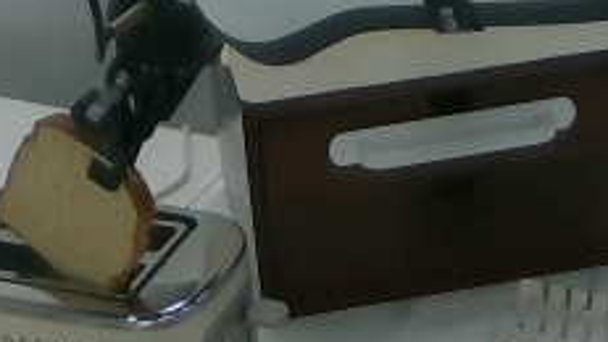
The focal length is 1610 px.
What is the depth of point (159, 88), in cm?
97.9
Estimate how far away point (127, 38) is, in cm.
94.6
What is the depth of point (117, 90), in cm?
96.3
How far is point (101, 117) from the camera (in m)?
0.957
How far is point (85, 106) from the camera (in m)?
0.958
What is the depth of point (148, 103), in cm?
98.9
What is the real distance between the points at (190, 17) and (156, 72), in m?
0.062
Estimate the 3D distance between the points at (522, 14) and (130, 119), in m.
0.352
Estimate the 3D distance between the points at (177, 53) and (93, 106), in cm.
6.1
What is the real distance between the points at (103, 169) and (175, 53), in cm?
12.5
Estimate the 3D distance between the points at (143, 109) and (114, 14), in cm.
6.9
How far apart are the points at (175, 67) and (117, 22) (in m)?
0.043
